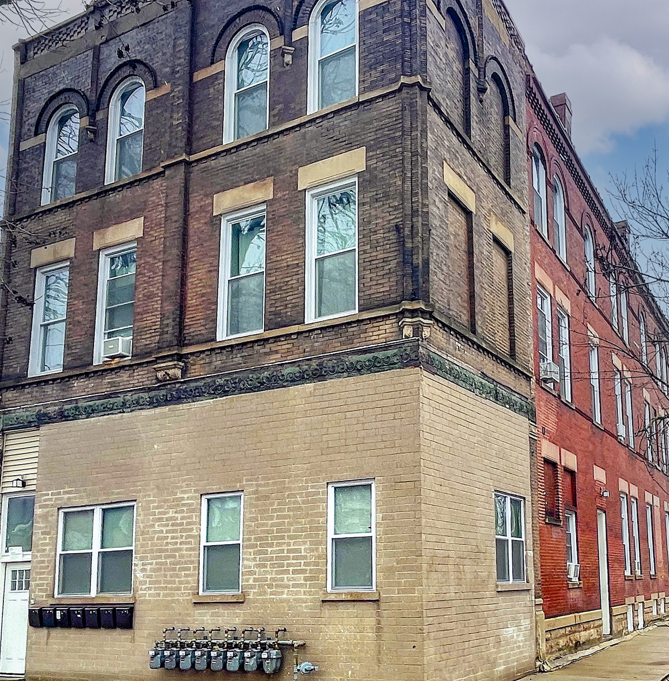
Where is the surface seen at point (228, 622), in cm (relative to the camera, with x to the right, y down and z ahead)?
(-152, 400, 1398)

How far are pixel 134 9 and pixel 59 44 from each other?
7.51 ft

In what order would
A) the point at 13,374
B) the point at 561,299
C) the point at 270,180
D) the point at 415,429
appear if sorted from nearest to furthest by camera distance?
the point at 415,429 → the point at 270,180 → the point at 13,374 → the point at 561,299

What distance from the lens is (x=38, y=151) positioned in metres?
19.2

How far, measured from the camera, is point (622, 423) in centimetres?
2861

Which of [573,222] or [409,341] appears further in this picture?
[573,222]

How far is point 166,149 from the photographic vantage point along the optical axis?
16792mm

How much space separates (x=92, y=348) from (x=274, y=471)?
502 cm

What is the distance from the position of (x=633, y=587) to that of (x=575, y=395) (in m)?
7.66

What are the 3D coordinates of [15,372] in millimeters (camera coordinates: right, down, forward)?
(-6007, 596, 18169)

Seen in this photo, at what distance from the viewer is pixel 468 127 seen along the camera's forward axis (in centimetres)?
1620

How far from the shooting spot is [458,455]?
45.8ft

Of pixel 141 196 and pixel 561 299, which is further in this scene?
pixel 561 299

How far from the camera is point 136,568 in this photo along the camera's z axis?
15.2 metres

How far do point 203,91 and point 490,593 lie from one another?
9.44 metres

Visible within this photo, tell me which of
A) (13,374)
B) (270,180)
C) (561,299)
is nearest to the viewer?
(270,180)

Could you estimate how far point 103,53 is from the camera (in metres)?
18.5

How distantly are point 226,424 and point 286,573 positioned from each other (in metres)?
2.46

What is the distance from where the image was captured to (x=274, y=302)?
48.2ft

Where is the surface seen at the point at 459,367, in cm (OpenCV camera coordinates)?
(181, 39, 1430)

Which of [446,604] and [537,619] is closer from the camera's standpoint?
[446,604]

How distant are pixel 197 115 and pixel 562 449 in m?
9.83

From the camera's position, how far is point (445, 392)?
13640 millimetres
